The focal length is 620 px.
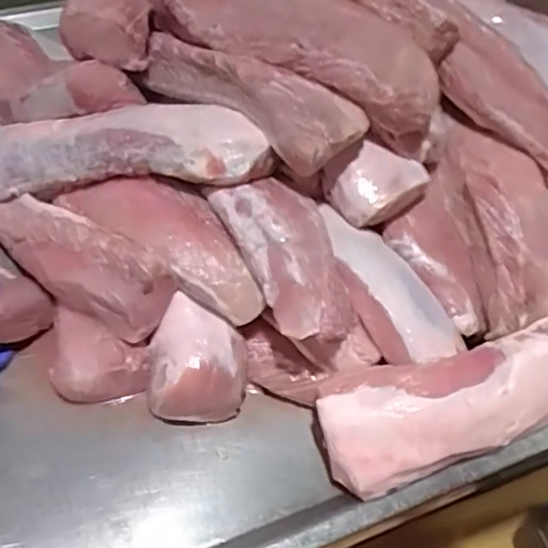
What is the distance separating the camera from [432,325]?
77.3 centimetres

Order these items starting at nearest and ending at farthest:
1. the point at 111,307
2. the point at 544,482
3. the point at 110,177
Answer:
the point at 111,307 < the point at 110,177 < the point at 544,482

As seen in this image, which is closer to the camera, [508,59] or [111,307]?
[111,307]

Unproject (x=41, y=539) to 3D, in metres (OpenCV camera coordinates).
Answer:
(-0.263, 0.300, 0.672)

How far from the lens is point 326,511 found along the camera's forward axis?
70.6 centimetres

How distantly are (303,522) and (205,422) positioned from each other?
17.2 centimetres

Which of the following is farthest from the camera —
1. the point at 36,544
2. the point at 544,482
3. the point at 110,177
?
the point at 544,482

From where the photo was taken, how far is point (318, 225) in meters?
0.770

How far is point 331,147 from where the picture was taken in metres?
0.765

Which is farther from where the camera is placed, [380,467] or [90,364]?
[90,364]

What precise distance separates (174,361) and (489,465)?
0.403 m

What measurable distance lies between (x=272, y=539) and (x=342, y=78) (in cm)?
54.9

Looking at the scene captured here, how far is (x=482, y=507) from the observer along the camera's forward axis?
1.520m

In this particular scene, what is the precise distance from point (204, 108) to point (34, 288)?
0.334m

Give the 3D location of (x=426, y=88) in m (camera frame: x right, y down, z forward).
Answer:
(0.186, -0.227, 0.780)

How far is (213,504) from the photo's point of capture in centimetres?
71.7

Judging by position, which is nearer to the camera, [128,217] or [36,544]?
[36,544]

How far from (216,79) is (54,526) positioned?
0.600m

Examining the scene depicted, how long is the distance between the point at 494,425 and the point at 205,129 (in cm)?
50.6

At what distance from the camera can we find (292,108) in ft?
2.465

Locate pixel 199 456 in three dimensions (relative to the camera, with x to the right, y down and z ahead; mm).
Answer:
(-93, 226, 756)

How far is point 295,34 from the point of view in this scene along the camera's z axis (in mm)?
813
